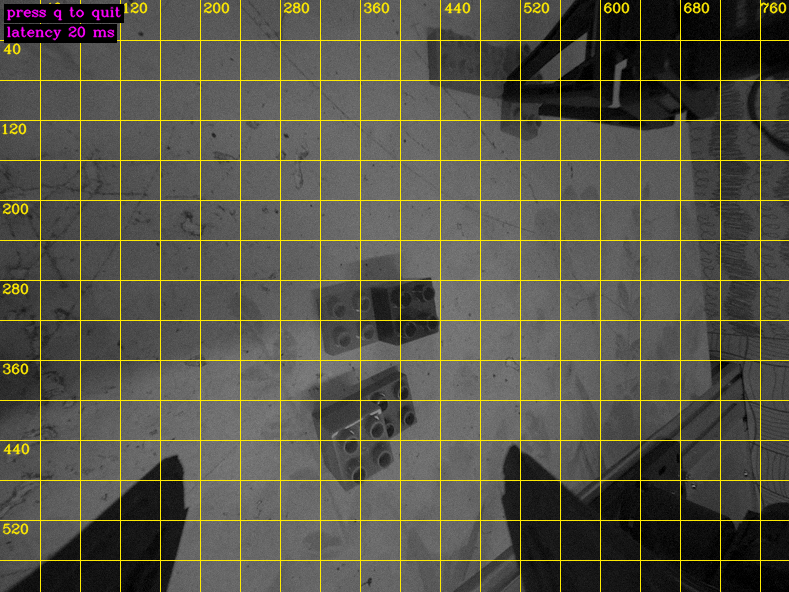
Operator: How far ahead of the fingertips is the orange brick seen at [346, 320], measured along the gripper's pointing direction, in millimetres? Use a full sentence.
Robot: The forward distance from the fingertips along the gripper's axis to the orange brick seen at [346, 320] is 103 mm.
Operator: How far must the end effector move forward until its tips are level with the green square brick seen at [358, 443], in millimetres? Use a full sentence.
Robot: The axial distance from the jaws to the green square brick seen at [358, 443] is 57 mm.
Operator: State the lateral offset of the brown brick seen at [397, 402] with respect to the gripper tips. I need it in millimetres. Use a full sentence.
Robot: I need to move sideways to line up with the brown brick seen at [397, 402], and the move is 33 mm right.
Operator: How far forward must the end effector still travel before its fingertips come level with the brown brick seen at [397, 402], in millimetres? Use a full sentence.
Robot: The along-axis distance from the fingertips to the brown brick seen at [397, 402] works out to 95 mm.
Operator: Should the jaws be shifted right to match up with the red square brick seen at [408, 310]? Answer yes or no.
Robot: Yes
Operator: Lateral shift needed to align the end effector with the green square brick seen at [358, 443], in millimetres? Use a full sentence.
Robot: The left/right displacement of the green square brick seen at [358, 443] relative to the tool tip is 7 mm right.
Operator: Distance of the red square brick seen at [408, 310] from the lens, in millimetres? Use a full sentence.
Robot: The red square brick seen at [408, 310] sits 191 mm from the camera.
